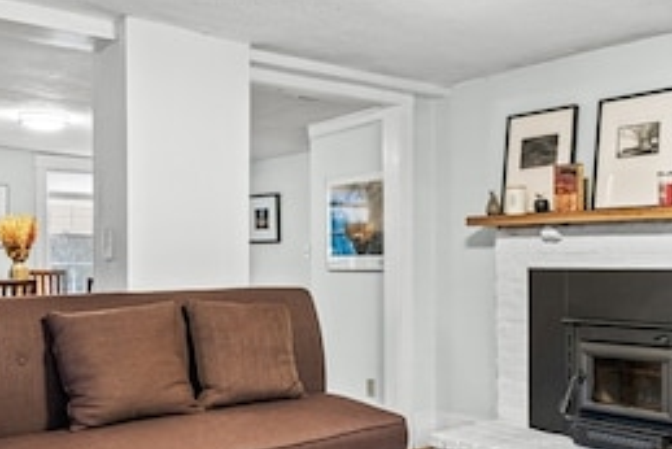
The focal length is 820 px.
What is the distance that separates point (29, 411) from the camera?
2.94 meters

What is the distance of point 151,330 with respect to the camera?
3121 mm

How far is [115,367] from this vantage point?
9.74 feet

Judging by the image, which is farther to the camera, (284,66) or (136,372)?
(284,66)

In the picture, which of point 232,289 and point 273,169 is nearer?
point 232,289

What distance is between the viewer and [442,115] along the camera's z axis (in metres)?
5.11

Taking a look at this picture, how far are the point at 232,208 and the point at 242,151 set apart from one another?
287mm

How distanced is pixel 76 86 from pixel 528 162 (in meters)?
2.82

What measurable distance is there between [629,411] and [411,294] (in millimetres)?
1641

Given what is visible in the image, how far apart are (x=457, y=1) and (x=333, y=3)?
1.71 ft

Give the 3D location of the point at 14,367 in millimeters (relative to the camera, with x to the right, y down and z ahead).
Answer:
(-1139, 513, 2948)

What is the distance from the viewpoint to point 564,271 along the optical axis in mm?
4185

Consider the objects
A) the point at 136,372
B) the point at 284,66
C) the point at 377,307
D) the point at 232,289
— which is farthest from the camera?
the point at 377,307

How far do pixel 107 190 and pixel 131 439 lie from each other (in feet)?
4.77

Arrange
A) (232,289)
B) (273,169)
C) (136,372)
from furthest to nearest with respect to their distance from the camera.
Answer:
1. (273,169)
2. (232,289)
3. (136,372)

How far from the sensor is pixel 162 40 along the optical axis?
3.78m

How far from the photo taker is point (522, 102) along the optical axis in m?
4.57

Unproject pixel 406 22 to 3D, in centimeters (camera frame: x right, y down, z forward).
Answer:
(32, -91, 373)

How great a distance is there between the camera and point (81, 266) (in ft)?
26.7

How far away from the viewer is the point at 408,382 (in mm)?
5032

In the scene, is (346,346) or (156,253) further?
(346,346)

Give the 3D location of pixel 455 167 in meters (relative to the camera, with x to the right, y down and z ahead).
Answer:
(0.74, -0.34, 4.99)

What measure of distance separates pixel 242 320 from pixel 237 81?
1264mm
